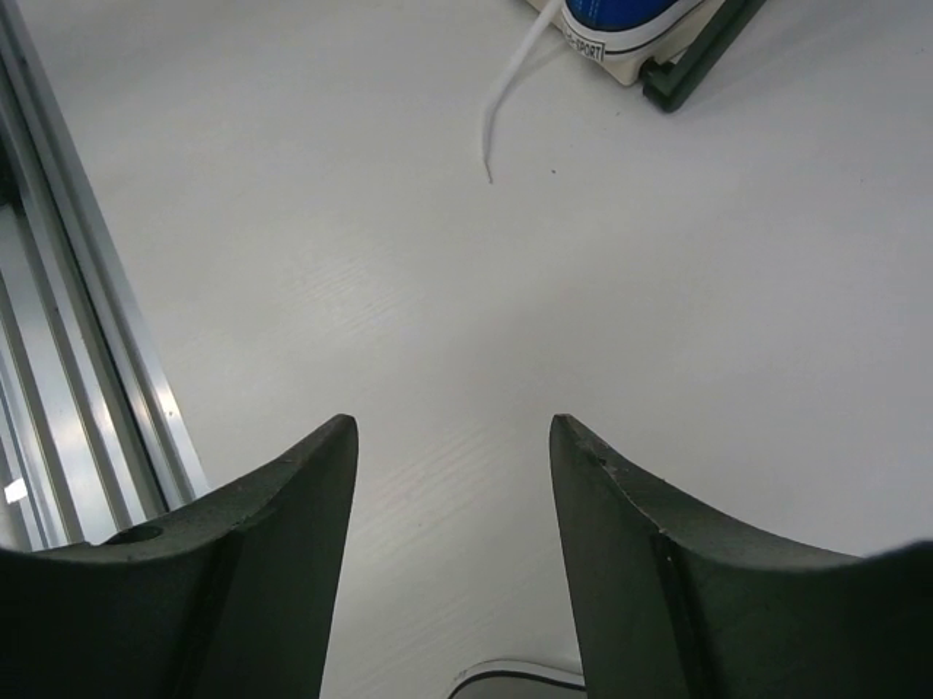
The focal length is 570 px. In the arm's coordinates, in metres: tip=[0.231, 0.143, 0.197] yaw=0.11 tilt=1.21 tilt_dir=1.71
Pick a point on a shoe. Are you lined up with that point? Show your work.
Shoe: pixel (607, 29)
Where the gripper would land if lowered vertically: (482, 499)
Offset right in the image ≈ 0.083 m
Offset up in the image ≈ 0.276 m
Image right, in the arm's axes = (cos(yaw), sin(yaw)) = (cos(0.11), sin(0.11)) = (0.994, 0.110)
Image up, in the arm's axes = (-sin(yaw), cos(yaw)) = (-0.110, 0.994)
Move = offset right · image right + offset up · image up = 0.083 · (0.994, 0.110) + 0.276 · (-0.110, 0.994) = (0.052, 0.283) m
New position = tip + move = (0.231, 0.143) + (0.052, 0.283) = (0.283, 0.426) m
Length of the move = √(0.052² + 0.283²) = 0.288 m
Lined up (within 0.02 m)? 0.288 ≥ 0.02, so no
